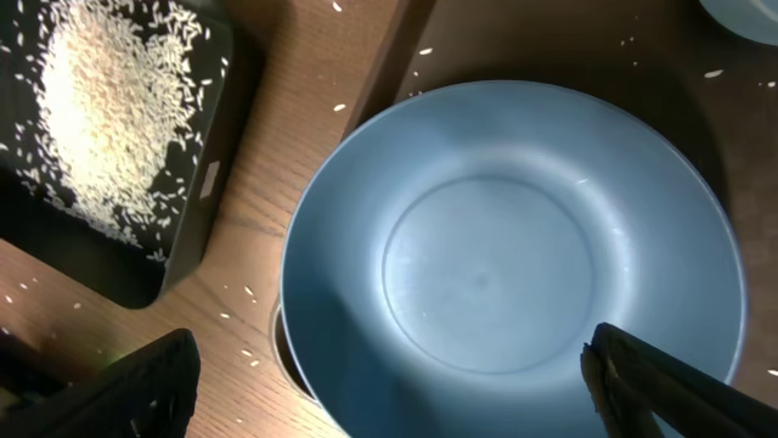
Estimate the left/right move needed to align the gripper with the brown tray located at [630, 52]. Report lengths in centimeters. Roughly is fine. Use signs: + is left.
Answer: -12
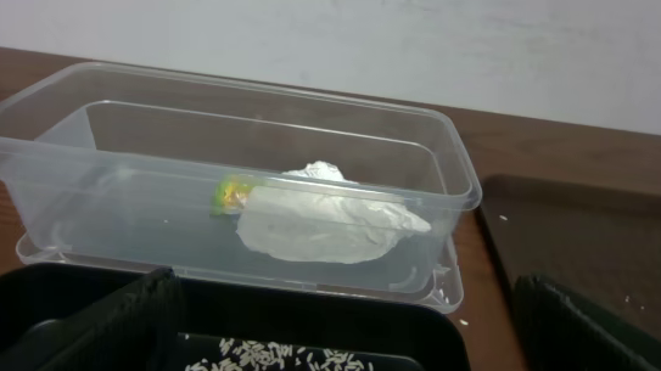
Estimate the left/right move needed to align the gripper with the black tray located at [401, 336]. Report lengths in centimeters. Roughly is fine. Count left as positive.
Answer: -3
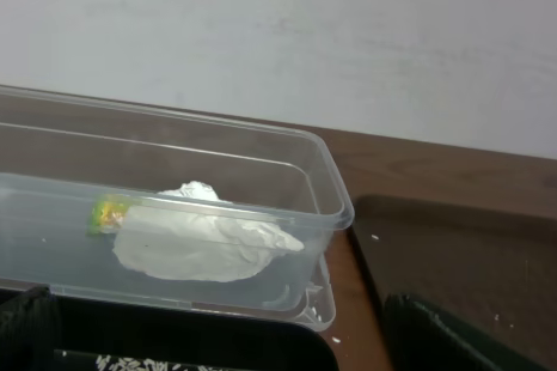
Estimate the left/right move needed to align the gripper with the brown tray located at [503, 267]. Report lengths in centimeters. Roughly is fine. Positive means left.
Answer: -28
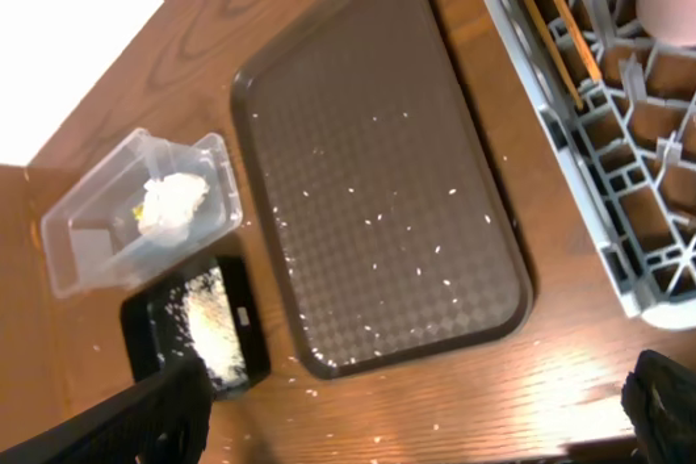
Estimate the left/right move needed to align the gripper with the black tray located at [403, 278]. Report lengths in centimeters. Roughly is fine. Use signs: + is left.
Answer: 1
